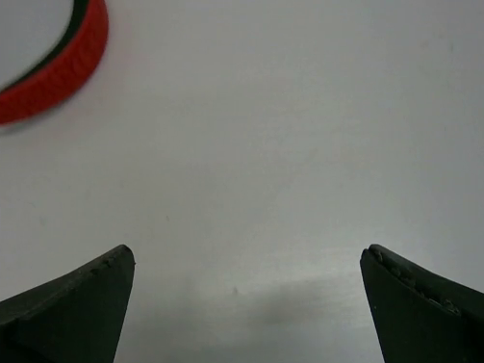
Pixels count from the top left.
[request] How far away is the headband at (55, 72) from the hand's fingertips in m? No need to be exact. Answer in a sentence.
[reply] Right now, the headband at (55, 72) is 0.19 m from the gripper tips.
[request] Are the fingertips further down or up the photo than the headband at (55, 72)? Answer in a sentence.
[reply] In the photo, the fingertips appear further down.
